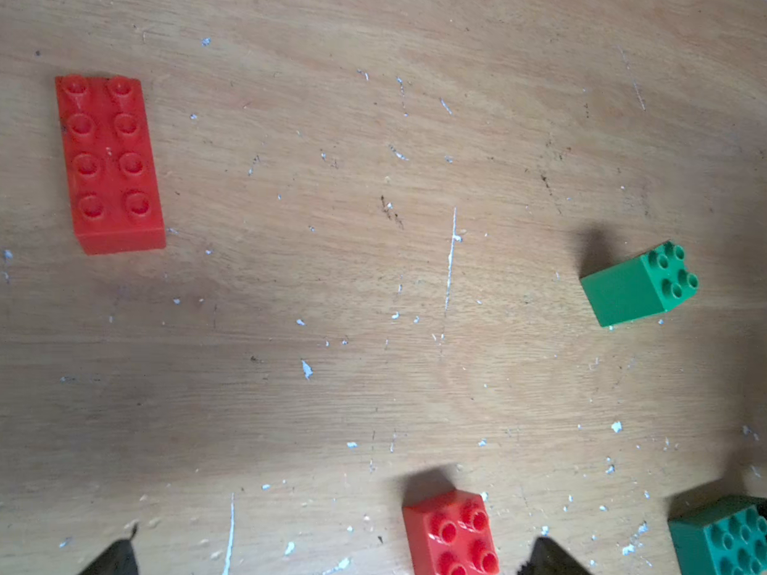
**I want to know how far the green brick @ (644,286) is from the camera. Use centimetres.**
The green brick @ (644,286) sits about 23.1 cm away.

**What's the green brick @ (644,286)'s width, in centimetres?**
Maybe 3.1 cm.

